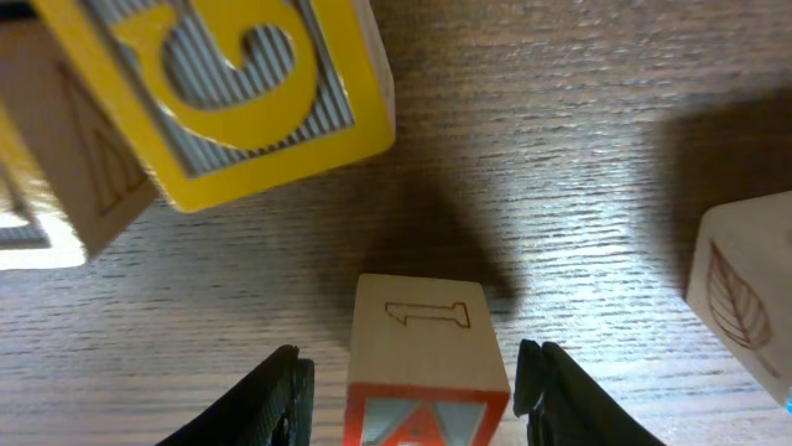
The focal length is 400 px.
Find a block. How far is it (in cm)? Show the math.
Pixel: (427, 385)
Edge pixels: (350, 359), (504, 370)
Size in the image = √((504 - 350)² + (370 - 359)²) = 154 px
Real size ≈ 2.9 cm
Distance from the camera = focal length × real size / size in the image = 400 × 2.9 / 154 = 7.5 cm
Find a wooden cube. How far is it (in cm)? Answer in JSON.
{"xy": [740, 276], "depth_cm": 8.0}
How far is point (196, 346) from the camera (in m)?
0.110
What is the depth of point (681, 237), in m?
0.093
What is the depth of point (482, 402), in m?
0.074
